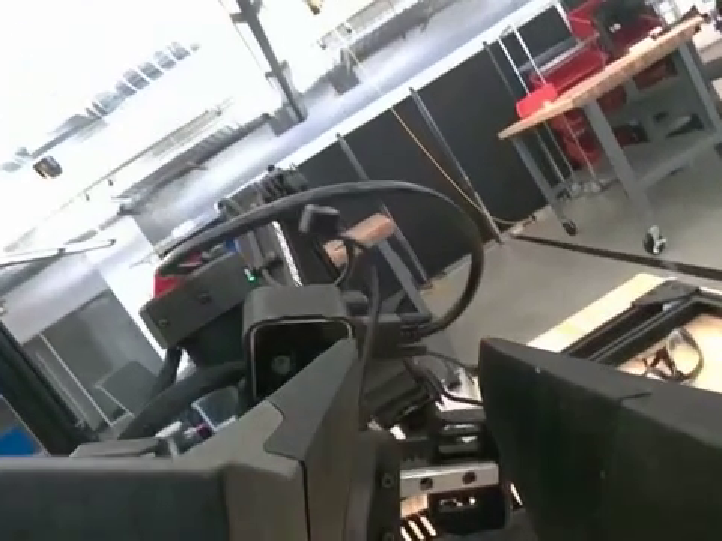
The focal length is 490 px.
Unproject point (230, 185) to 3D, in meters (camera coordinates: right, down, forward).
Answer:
(-1.295, -0.847, 4.900)

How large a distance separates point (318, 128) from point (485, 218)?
6.024 ft

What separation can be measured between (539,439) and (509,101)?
191.41 inches

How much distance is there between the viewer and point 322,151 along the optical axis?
4702mm

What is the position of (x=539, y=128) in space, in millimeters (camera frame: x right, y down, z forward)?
(1572, -1251, 4255)

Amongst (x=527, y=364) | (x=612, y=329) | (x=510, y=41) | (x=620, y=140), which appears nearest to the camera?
(x=527, y=364)

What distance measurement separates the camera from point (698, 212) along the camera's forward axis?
9.292 ft

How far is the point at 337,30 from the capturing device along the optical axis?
15.075 feet

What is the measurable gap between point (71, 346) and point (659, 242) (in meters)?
4.963

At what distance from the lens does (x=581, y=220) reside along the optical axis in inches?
154.69

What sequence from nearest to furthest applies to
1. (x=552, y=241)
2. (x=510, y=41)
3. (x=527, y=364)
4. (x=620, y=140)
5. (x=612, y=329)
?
1. (x=527, y=364)
2. (x=612, y=329)
3. (x=620, y=140)
4. (x=552, y=241)
5. (x=510, y=41)

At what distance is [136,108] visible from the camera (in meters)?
4.333

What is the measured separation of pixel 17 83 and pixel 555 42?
441.9 cm

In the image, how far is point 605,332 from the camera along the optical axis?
62.7 cm

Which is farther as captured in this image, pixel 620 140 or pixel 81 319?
pixel 81 319

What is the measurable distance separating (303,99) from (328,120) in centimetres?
32.0

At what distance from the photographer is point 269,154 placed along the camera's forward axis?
15.910 feet

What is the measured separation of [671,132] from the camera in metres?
3.169

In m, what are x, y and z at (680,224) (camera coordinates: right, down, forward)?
(1.896, -0.272, 2.829)

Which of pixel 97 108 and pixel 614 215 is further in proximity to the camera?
pixel 97 108

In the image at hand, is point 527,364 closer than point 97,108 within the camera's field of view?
Yes

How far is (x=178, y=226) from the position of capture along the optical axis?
4944mm

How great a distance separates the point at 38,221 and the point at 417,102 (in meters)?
3.672
